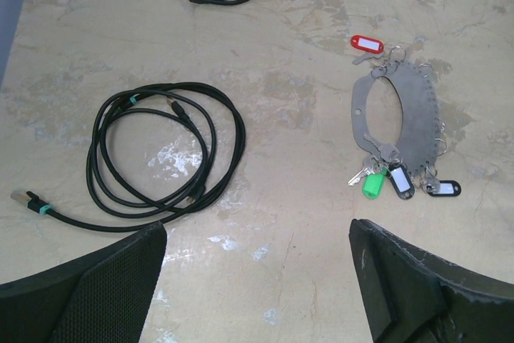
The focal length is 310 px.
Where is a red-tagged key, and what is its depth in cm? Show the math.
Position in the image: (368, 44)
Edges: (350, 39), (383, 48)
Size in pixels = √((383 − 350)² + (48 − 39)²) = 34 px
True size ≈ 5.0 cm
Depth = focal length × true size ÷ size in pixels = 310 × 5.0 ÷ 34 = 45.6 cm
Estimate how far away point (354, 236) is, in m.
0.14
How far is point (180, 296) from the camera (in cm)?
33.8
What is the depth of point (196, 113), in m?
0.39
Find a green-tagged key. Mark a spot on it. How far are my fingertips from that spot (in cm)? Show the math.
Where the fingertips would meet: pixel (262, 224), depth ≈ 14.8 cm
Green-tagged key: pixel (373, 180), depth ≈ 38.9 cm
Ahead = object depth − fingertip depth = 38.9 − 14.8 = 24.1 cm
Right of the fingertips ≈ 12.8 cm
Down from the fingertips ≈ -1.6 cm
Distance = √(ahead² + right² + down²) = √(24.1² + 12.8² + (-1.6)²) = 27.3 cm
